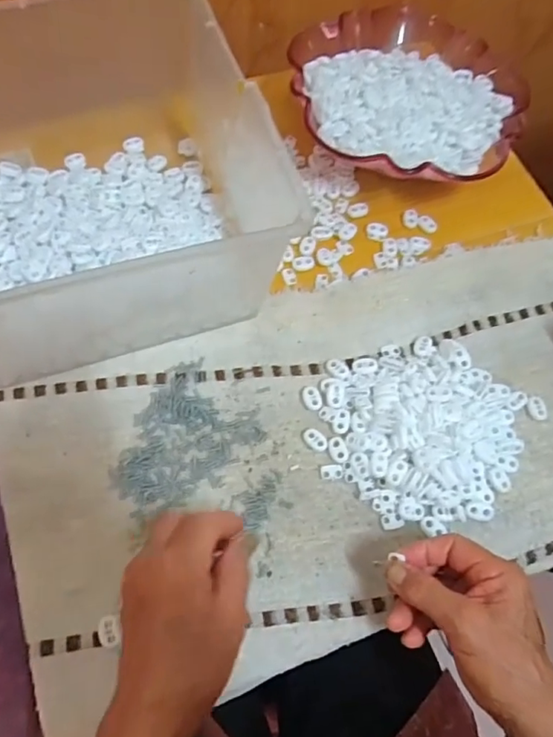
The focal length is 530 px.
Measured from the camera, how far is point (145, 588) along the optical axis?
0.28 meters

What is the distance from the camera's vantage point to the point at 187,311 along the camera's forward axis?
0.46m

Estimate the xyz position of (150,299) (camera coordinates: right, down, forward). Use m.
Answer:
(-0.110, -0.060, 0.461)

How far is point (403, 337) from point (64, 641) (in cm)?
37.5

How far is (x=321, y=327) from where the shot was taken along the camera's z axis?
0.49m

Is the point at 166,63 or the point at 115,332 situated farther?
the point at 166,63

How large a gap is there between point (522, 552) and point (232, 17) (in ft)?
2.27

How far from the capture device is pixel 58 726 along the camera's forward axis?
13.98 inches

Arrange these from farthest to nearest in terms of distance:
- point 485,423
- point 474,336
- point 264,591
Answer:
point 474,336, point 485,423, point 264,591

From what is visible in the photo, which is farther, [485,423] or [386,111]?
[386,111]

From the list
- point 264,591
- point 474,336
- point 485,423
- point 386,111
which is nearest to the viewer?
point 264,591

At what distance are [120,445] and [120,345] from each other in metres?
0.09

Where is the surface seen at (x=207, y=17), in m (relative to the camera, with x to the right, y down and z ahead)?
(-0.058, -0.293, 0.452)

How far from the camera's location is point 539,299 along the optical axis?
1.728 ft

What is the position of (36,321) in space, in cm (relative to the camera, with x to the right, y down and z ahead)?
(-20.8, -4.1, 45.7)

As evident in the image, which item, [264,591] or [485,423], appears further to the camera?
[485,423]

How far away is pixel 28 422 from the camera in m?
0.44

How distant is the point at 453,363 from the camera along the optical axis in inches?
18.92

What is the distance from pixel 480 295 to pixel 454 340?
0.06 m

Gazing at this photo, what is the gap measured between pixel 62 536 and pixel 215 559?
0.16 metres

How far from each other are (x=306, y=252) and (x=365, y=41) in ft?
0.92

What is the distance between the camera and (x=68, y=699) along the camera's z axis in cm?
36.3

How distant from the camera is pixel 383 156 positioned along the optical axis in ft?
1.66
